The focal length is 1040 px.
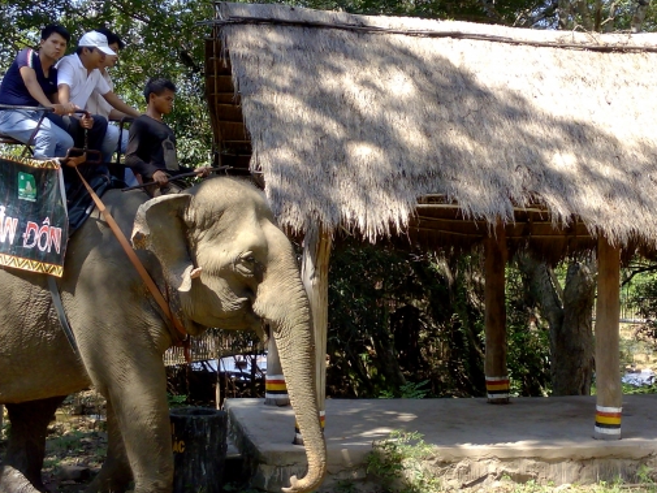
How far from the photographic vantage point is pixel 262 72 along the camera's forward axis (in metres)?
7.93

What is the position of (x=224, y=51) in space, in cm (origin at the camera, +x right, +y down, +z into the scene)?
(-82, -154, 823)

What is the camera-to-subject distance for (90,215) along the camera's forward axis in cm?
670

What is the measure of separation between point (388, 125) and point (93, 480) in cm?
345

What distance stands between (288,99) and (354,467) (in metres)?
2.80

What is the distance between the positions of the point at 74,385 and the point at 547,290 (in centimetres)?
823

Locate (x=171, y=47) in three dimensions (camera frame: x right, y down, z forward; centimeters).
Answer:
(-172, -218, 1146)

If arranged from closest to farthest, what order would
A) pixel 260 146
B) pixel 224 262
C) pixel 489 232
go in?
pixel 224 262 < pixel 260 146 < pixel 489 232

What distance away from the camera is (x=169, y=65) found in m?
11.7

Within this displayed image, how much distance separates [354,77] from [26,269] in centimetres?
306

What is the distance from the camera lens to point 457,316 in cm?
1525

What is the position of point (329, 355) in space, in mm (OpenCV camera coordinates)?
(20, 1520, 14436)

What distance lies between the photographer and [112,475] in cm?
716

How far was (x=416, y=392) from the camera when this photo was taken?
46.6 ft

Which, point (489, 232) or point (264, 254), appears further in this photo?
point (489, 232)

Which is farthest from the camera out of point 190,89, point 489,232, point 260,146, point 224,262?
point 190,89

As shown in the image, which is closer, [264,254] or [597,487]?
[264,254]

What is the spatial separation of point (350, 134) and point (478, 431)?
284cm

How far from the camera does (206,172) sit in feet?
24.3

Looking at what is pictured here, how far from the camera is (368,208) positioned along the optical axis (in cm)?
745

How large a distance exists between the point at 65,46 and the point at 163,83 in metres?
0.79

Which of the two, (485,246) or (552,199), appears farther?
(485,246)

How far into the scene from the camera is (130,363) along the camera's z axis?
639 cm
